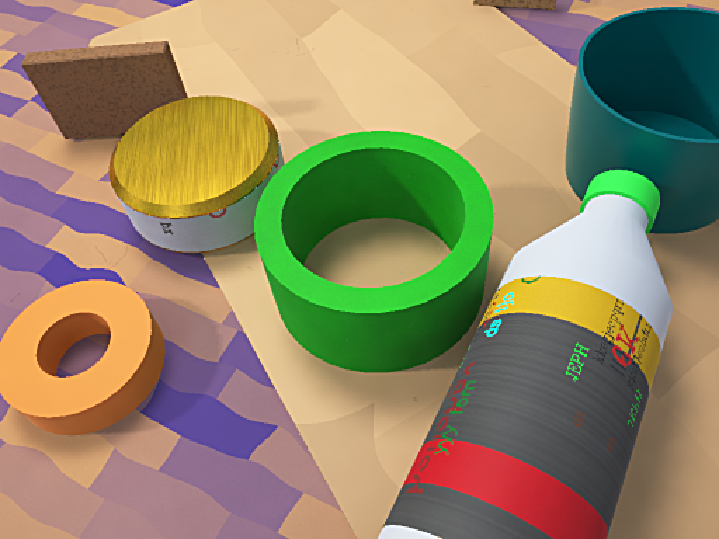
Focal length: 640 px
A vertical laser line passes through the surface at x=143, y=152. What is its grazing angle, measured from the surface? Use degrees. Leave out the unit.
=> 90
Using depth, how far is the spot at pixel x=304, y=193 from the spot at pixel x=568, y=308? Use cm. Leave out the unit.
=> 12.9
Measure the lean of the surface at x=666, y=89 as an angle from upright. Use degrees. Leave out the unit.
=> 6
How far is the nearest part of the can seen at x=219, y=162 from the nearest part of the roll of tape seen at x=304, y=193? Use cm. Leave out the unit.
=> 1.6
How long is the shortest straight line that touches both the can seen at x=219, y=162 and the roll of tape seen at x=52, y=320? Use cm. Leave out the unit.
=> 3.1
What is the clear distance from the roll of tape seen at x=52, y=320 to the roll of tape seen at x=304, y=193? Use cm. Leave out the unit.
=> 5.4
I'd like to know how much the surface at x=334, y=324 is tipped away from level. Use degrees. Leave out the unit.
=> 90
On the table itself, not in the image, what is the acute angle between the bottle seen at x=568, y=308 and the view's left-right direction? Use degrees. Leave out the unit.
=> 62
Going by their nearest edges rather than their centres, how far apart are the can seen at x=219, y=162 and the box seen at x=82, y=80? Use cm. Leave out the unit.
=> 1.3
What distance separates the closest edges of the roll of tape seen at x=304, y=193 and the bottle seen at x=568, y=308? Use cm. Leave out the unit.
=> 0.8
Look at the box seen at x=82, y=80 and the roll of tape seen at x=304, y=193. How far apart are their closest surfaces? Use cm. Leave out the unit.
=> 10.6
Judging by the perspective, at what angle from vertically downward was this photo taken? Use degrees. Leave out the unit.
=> 36
